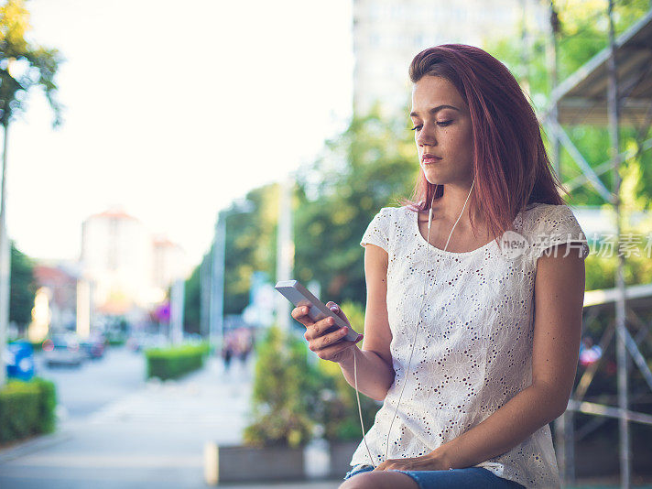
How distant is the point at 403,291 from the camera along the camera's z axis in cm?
163

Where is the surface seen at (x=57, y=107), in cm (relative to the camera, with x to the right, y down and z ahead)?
(-148, -76, 362)

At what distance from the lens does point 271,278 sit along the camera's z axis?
27046 mm

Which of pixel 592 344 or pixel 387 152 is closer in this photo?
pixel 592 344

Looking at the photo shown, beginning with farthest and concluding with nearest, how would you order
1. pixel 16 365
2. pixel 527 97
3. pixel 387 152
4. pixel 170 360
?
pixel 170 360 → pixel 387 152 → pixel 16 365 → pixel 527 97

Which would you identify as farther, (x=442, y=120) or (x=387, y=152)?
(x=387, y=152)

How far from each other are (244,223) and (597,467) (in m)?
45.0

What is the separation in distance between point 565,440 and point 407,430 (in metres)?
7.11

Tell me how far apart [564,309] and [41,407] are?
10.4 metres

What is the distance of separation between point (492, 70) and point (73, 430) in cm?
1129

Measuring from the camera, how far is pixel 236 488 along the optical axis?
283 inches

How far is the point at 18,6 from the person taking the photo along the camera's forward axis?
9.54 ft

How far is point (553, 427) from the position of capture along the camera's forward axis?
8392mm

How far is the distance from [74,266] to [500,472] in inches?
2281

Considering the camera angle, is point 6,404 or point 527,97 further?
point 6,404

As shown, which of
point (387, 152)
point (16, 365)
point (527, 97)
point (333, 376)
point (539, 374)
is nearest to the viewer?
point (539, 374)

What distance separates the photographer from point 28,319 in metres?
11.6

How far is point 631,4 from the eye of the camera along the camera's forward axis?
940cm

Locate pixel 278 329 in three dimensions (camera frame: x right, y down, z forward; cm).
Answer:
(-61, 110, 843)

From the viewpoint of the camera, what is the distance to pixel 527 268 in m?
1.48

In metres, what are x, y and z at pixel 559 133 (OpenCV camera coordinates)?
(2.69, -1.29, 7.47)

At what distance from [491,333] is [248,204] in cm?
4774

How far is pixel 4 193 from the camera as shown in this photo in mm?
4408
